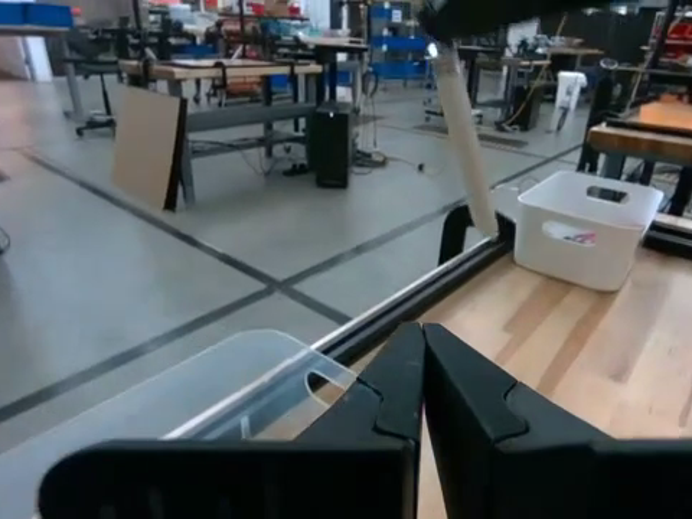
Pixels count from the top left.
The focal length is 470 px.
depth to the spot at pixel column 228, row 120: 3.5 m.
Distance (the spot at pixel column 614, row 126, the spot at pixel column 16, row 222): 3.2 m.
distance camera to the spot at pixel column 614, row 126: 1.5 m.
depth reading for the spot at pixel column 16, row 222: 2.9 m.
